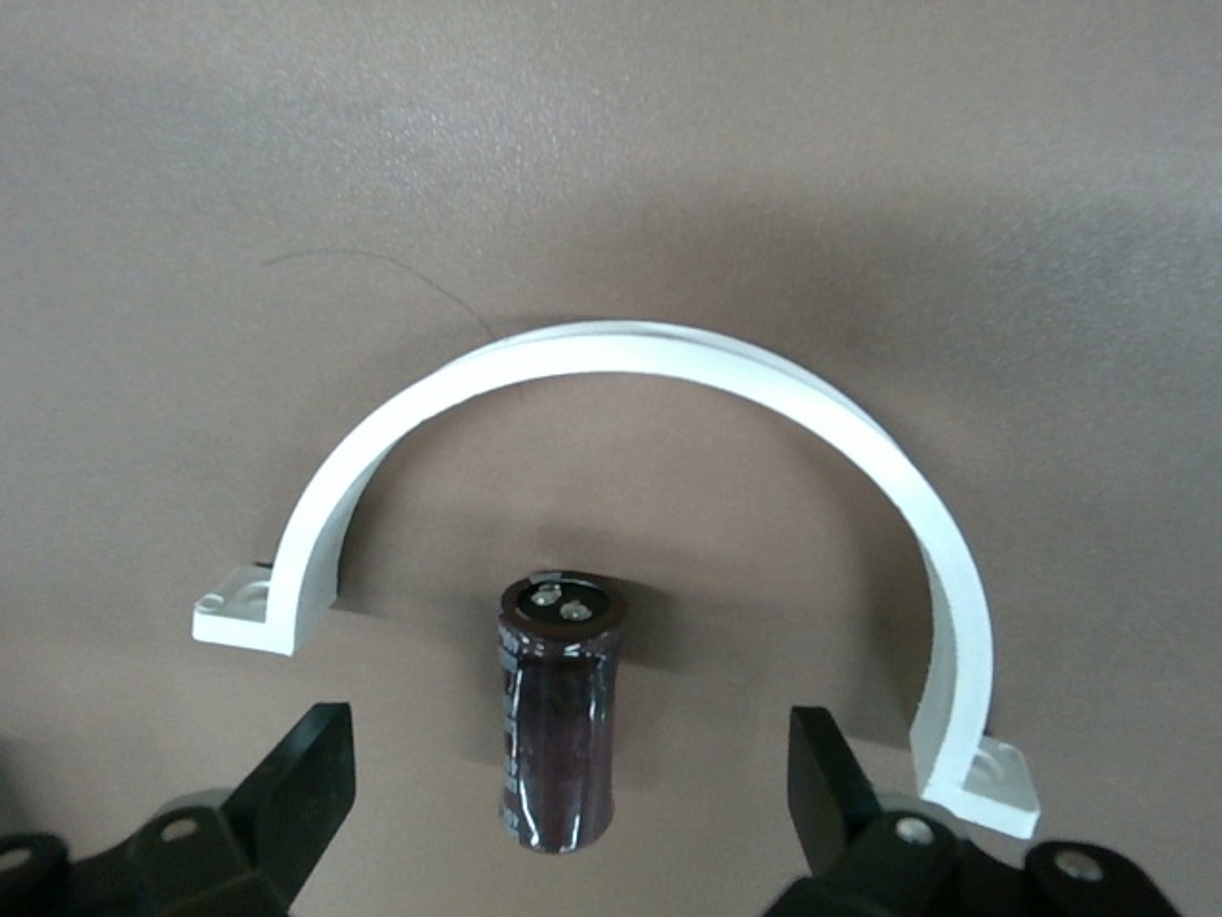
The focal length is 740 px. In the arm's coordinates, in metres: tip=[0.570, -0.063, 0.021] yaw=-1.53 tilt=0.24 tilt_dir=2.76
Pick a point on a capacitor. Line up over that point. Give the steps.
Capacitor: pixel (560, 709)
Going straight down, the gripper lands at: (572, 738)
Offset right in the picture ≈ -0.003 m
Offset up in the picture ≈ 0.008 m
Picture right, in the arm's axes = (cos(yaw), sin(yaw)) = (cos(-1.53), sin(-1.53)) = (0.041, -0.999)
Picture up, in the arm's axes = (-sin(yaw), cos(yaw)) = (0.999, 0.041)
Move = offset right × picture right + offset up × picture up = -0.003 × (0.041, -0.999) + 0.008 × (0.999, 0.041) = (0.008, 0.003) m
New position = tip + move = (0.570, -0.063) + (0.008, 0.003) = (0.578, -0.060) m
Distance to move = √(0.008² + 0.003²) = 0.009 m
Lined up before moving (within 0.02 m)? 0.009 < 0.02, so yes
